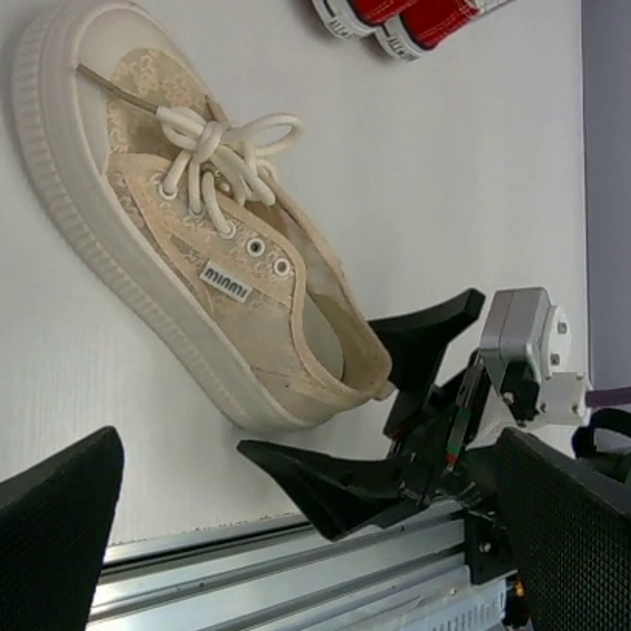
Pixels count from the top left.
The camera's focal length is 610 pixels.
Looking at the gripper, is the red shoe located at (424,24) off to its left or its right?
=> Hmm, right.
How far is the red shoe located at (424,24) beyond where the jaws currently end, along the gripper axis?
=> That'd be 15.2 in.
